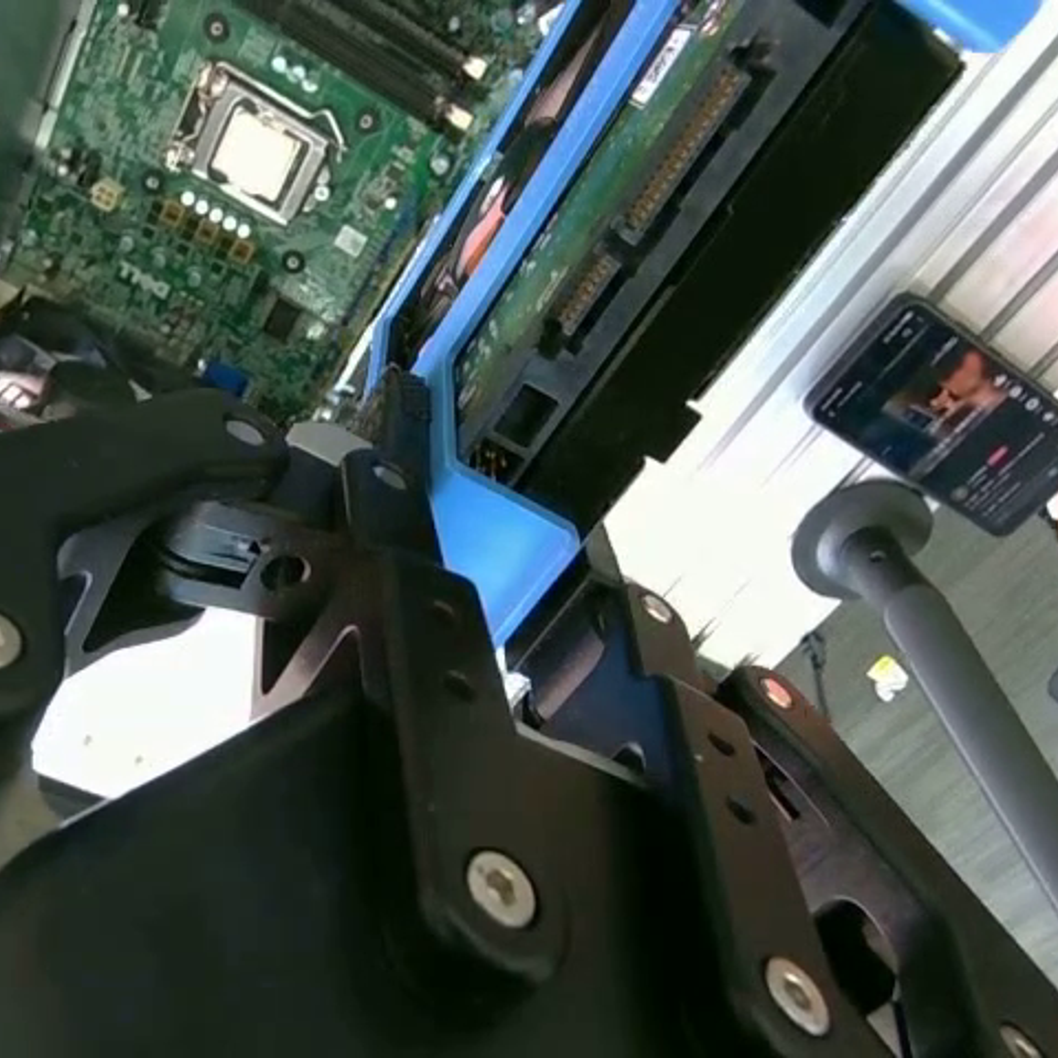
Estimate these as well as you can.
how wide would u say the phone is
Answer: 7.5 centimeters
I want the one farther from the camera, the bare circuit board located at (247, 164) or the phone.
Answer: the phone
